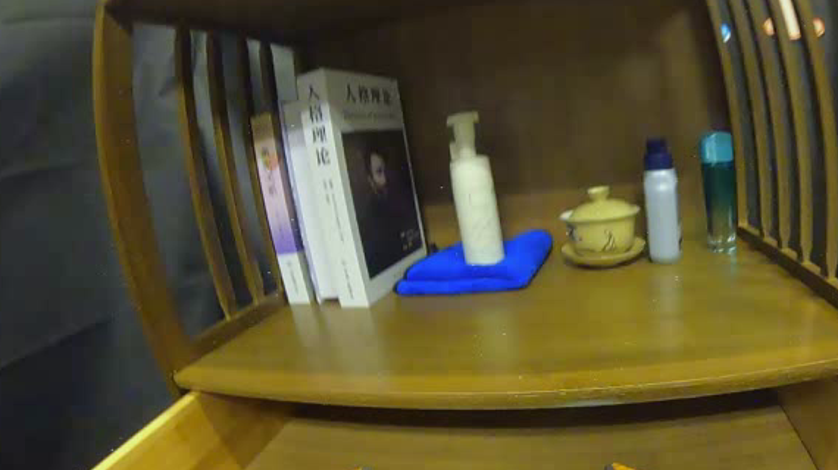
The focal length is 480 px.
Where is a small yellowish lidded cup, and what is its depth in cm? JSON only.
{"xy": [602, 228], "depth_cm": 45.3}
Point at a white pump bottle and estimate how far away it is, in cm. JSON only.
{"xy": [475, 193], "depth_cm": 48.8}
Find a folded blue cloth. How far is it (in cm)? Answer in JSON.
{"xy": [462, 276], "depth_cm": 46.7}
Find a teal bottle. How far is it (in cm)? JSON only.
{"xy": [716, 188], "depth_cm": 44.8}
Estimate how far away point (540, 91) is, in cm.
52.7
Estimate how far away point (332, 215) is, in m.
0.441
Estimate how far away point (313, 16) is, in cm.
44.5
